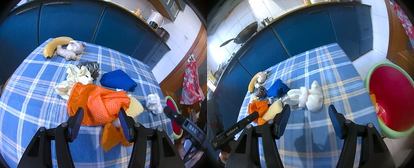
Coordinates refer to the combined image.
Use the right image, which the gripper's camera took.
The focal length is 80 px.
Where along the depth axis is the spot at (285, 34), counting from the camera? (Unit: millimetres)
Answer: about 477 millimetres
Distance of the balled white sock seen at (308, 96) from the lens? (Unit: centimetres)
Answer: about 15.7 centimetres
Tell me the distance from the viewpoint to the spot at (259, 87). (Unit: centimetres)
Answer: about 24.8 centimetres
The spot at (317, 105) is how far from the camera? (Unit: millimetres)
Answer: about 149 millimetres
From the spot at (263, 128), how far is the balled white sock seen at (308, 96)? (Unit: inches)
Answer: about 4.2 inches
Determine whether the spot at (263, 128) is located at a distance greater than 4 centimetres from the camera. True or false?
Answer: true
